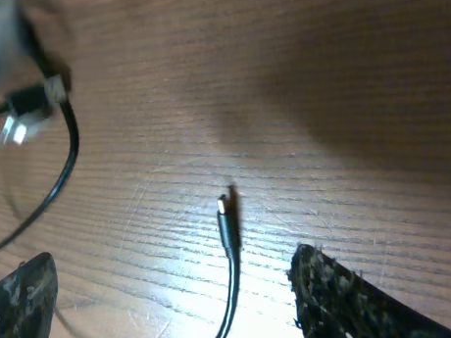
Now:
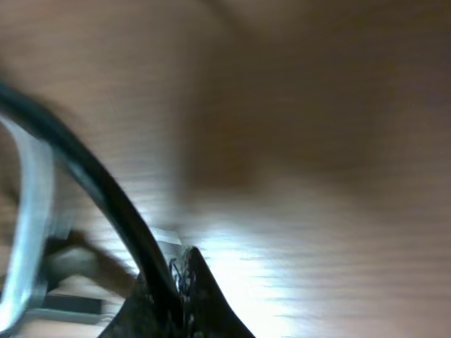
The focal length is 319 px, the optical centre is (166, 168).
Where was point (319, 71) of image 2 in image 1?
[343, 85]
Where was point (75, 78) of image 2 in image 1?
[150, 75]
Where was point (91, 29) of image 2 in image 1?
[166, 39]
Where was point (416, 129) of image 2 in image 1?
[426, 144]
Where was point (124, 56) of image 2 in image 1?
[187, 61]
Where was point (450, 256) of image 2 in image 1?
[446, 261]
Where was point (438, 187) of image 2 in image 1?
[442, 198]
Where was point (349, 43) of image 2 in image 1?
[373, 64]
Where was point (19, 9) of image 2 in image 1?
[116, 20]
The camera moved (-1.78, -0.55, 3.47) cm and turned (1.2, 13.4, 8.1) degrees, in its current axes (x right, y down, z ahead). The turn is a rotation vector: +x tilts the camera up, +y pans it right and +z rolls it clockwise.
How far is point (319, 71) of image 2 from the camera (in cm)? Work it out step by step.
Match in image 1: (343, 85)
Lens distortion: small
Corrected for the turn = (343, 85) rotated by (-1.2, -13.4, -8.1) degrees = (243, 82)
Parallax in x = 243 - 319 = -76 px
Pixels from centre = 243 - 166 = 77 px
Depth = (focal length * move right - pixels from centre * move ahead) / parallax = (319 * (-1.78) - 77 * 3.47) / (-76) = (-567.82 - 267.19) / (-76) = -835.01 / (-76) = 11.0 cm
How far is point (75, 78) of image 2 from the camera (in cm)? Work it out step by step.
Match in image 1: (150, 75)
Lens distortion: small
Corrected for the turn = (150, 75) rotated by (-1.2, -13.4, -8.1) degrees = (60, 87)
Parallax in x = 60 - 75 = -15 px
Pixels from centre = 60 - 166 = -106 px
Depth = (focal length * move right - pixels from centre * move ahead) / parallax = (319 * (-1.78) - (-106) * 3.47) / (-15) = (-567.82 - (-367.82)) / (-15) = -200 / (-15) = 13.3 cm
